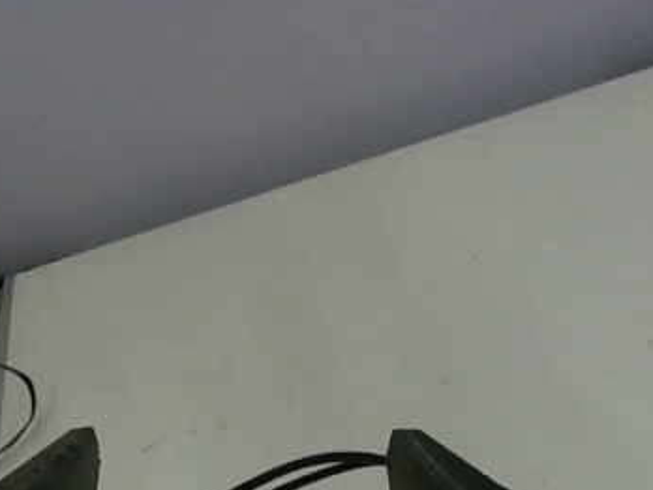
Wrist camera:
Looking at this photo, what's the depth of the spot at pixel x=601, y=226? Tell me briefly.
Depth: 58.2 cm.

How far away from the viewer does the spot at pixel x=250, y=154 sit? Tell me briefly.
Around 72.8 cm.

Would you say the spot at pixel x=17, y=171 lies more than 200 cm from where the camera is? (yes/no)
No

is the camera less than 80 cm away from the spot at pixel x=171, y=293
(yes/no)
Yes

Tell me which of the spot at pixel x=297, y=325 and the spot at pixel x=207, y=203 is more distant from the lens. Answer in a sentence.
The spot at pixel x=207, y=203 is the more distant one.

